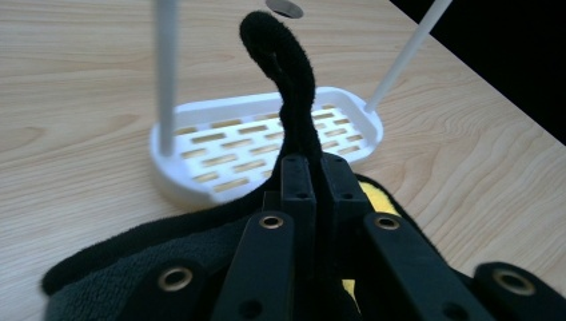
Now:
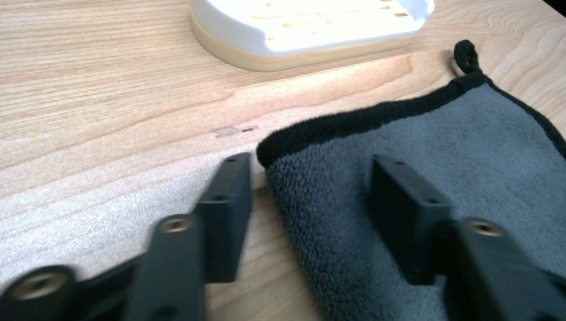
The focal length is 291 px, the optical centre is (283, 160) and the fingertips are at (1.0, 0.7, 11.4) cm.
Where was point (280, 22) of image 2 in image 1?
[232, 164]
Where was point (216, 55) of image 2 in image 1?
[171, 202]
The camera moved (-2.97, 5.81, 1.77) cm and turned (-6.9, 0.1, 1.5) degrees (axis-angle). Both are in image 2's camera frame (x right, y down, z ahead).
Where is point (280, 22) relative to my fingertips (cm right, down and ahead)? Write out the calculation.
In image 1: (232, 164)
Lens distortion: small
Without the rotation = (232, 164) rotated by (6.9, -0.1, -1.5) degrees = (231, 130)
Parallax in y = 130 - 22 = 108 px
Pixels from centre = 130 - 160 = -30 px
Depth = (focal length * move down - pixels from centre * move ahead) / parallax = (291 * 5.81 - (-30) * 1.77) / 108 = (1690.71 - (-53.1)) / 108 = 1743.81 / 108 = 16.1 cm
Right of the camera = (x - centre x) * depth / focal length = (280 - 283) * 16.1 / 291 = -0.2 cm
Down from the camera = (y - centre y) * depth / focal length = (22 - 160) * 16.1 / 291 = -7.6 cm
From the fingertips = (right, down, depth) - fingertips = (-0.2, -7.6, 16.1) - (1.0, 0.7, 11.4) = (-1.2, -8.3, 4.7) cm
Between the fingers? no
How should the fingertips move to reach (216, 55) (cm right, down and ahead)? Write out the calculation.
In image 1: (171, 202)
Lens distortion: small
Without the rotation = (171, 202) rotated by (6.9, -0.1, -1.5) degrees = (172, 170)
Parallax in y = 170 - 55 = 115 px
Pixels from centre = 170 - 160 = 10 px
Depth = (focal length * move down - pixels from centre * move ahead) / parallax = (291 * 5.81 - 10 * 1.77) / 115 = (1690.71 - 17.7) / 115 = 1673.01 / 115 = 14.5 cm
Right of the camera = (x - centre x) * depth / focal length = (216 - 283) * 14.5 / 291 = -3.3 cm
Down from the camera = (y - centre y) * depth / focal length = (55 - 160) * 14.5 / 291 = -5.2 cm
From the fingertips = (right, down, depth) - fingertips = (-3.3, -5.2, 14.5) - (1.0, 0.7, 11.4) = (-4.3, -5.9, 3.1) cm
Between the fingers? no
